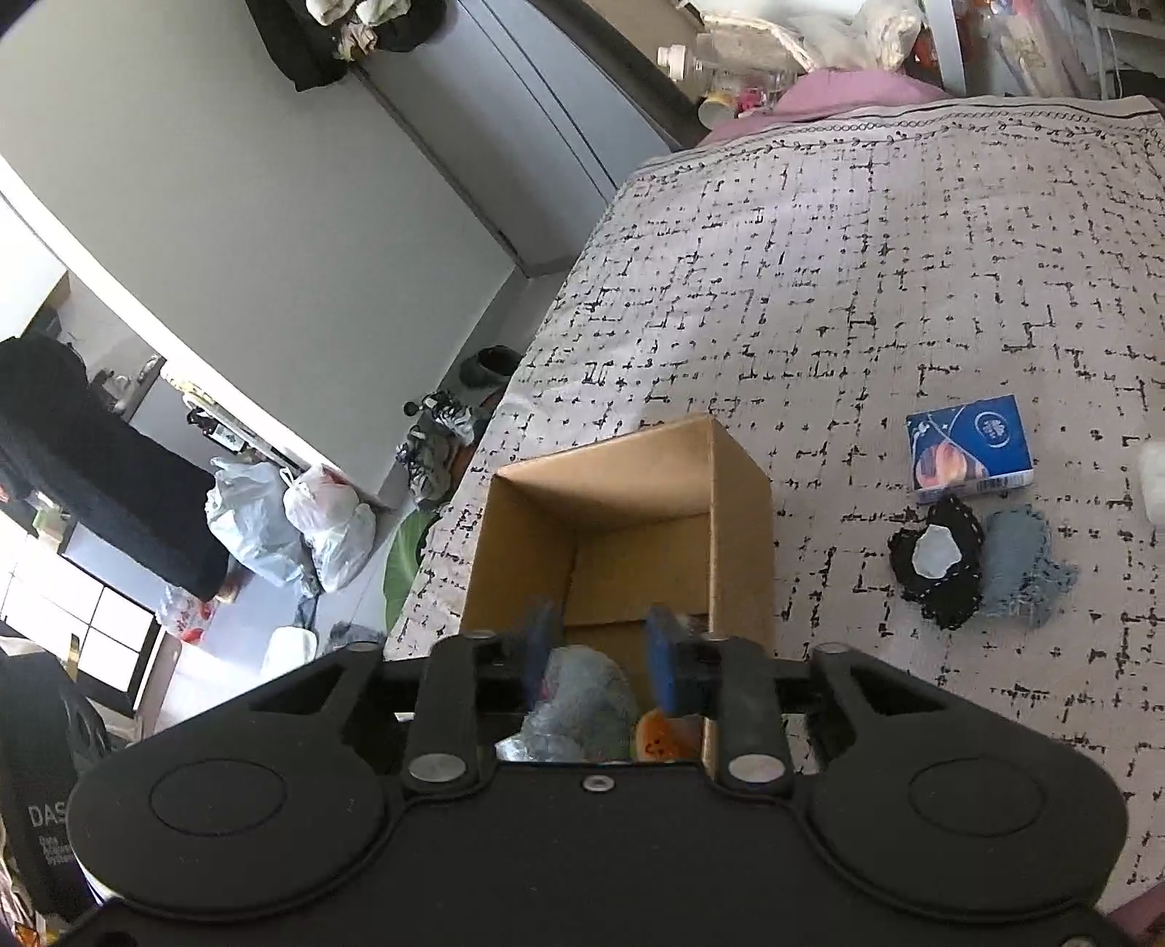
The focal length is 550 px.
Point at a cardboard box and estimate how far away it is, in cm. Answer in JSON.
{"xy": [628, 524], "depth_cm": 37.1}
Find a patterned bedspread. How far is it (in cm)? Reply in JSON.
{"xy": [815, 284], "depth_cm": 40.8}
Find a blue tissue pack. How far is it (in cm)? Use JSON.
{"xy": [965, 449], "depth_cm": 24.4}
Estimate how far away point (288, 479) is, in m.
1.277
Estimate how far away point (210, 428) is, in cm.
128.3
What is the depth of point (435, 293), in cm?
150.7
